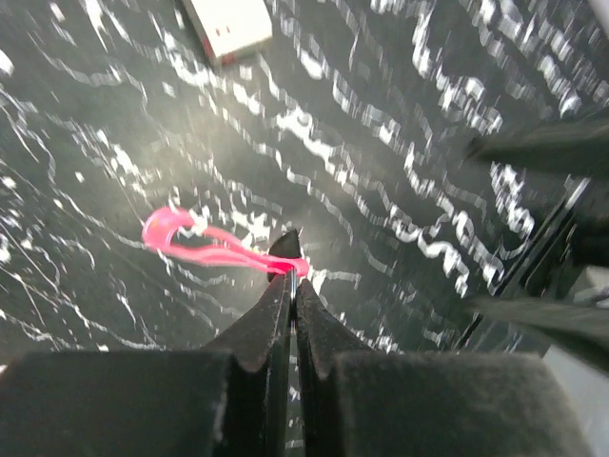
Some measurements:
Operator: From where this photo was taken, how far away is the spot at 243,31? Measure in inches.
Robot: 11.6 inches
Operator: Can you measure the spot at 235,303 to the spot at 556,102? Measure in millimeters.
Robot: 451 millimeters
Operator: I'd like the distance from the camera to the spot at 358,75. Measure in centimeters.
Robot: 36.7 centimeters
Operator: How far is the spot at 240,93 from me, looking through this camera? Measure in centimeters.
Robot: 33.2 centimeters
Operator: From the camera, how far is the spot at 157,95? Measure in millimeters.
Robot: 311 millimeters
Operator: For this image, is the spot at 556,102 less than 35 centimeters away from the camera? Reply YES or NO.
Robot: NO
